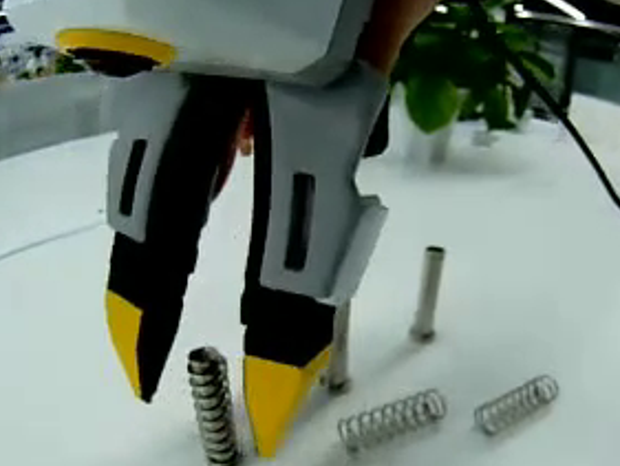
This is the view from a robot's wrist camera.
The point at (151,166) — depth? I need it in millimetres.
147
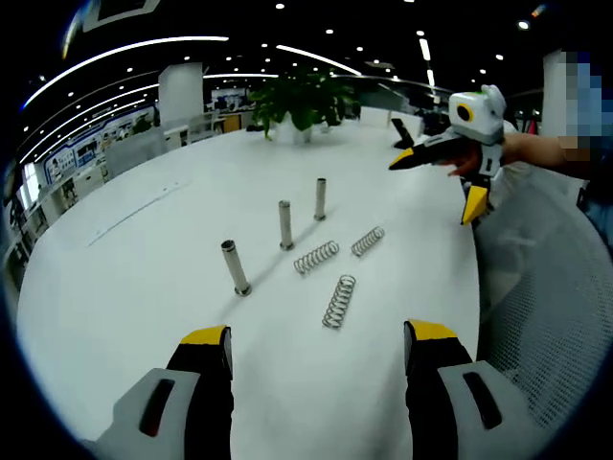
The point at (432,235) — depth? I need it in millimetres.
264
